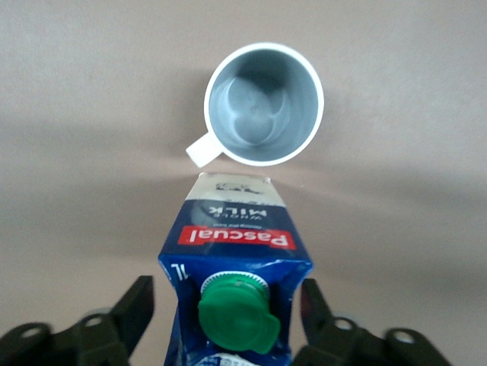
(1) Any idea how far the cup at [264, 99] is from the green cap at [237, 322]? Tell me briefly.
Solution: 8.5 inches
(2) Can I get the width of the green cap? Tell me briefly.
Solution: roughly 1.2 inches
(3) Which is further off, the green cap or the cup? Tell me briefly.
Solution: The cup is deeper.
